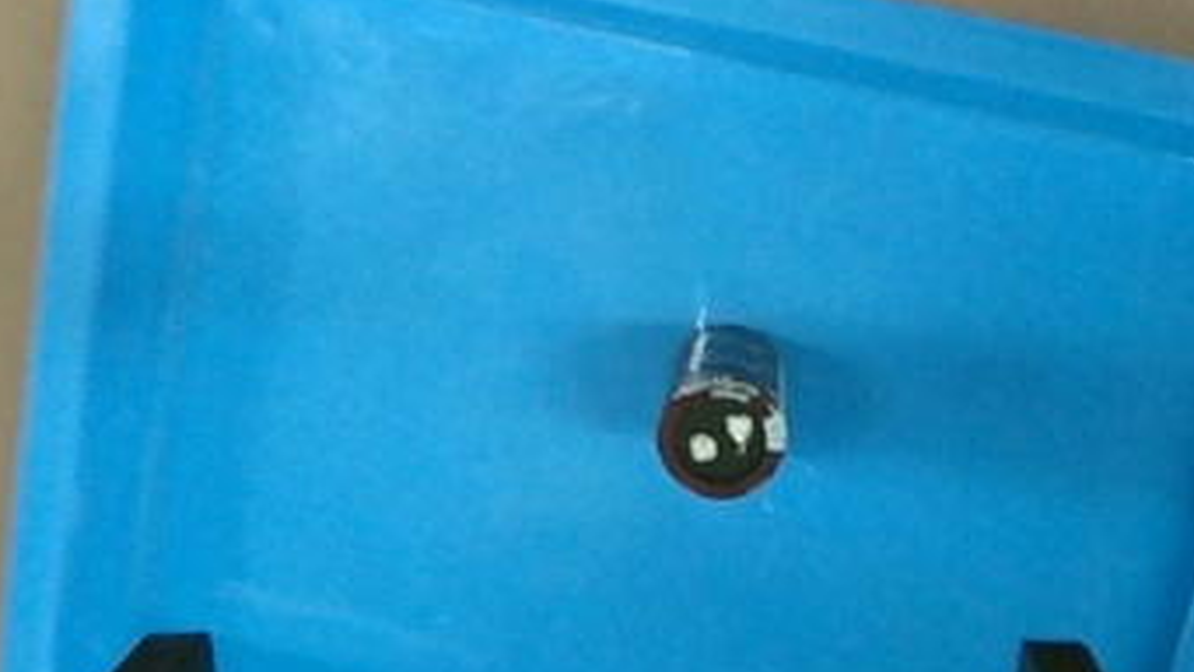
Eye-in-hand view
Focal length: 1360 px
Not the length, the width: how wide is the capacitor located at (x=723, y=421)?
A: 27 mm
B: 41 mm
A: 27 mm
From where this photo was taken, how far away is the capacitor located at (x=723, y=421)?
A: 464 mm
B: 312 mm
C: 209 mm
B: 312 mm
